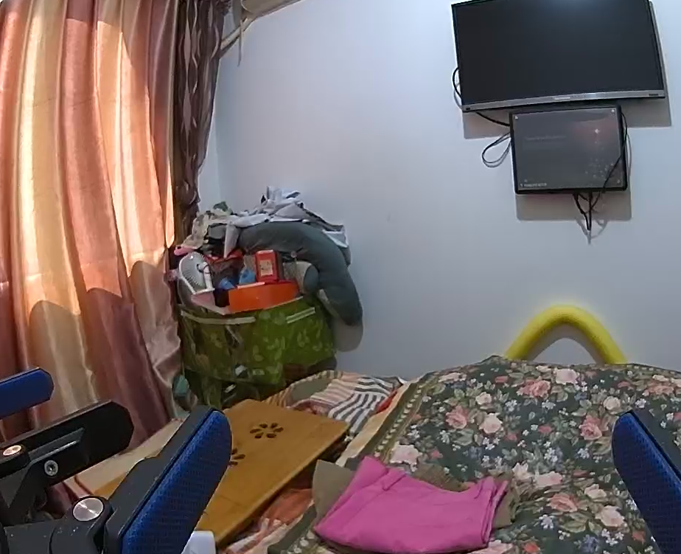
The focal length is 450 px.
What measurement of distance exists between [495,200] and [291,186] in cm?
95.3

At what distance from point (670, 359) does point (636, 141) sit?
79.3 centimetres

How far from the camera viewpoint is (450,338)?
177.2 centimetres

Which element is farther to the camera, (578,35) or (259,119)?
(259,119)

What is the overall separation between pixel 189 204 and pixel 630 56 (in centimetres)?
199.0

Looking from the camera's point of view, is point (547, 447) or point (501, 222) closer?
point (547, 447)

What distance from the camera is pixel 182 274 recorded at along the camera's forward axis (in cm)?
196.5

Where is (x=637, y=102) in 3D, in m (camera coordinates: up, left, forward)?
(0.610, -0.977, 1.225)

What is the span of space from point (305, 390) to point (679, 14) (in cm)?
177.5

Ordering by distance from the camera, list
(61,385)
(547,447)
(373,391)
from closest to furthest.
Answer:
(547,447) < (373,391) < (61,385)

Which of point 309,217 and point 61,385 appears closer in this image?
point 61,385

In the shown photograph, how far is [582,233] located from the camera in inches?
55.90

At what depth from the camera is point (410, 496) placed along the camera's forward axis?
61.2cm

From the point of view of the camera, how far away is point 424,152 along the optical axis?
170.6 cm

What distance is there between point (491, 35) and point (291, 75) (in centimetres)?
97.4

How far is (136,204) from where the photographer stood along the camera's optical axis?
1.91m

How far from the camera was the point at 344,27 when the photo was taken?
180.6cm

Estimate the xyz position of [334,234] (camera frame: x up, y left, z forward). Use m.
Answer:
(0.180, 0.028, 1.923)

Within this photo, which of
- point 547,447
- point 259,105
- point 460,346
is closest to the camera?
point 547,447

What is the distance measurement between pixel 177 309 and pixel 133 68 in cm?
116.1

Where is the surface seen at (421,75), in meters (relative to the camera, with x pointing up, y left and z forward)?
(0.795, -0.296, 1.652)

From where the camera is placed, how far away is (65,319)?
4.945ft

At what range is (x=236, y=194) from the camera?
2299 millimetres
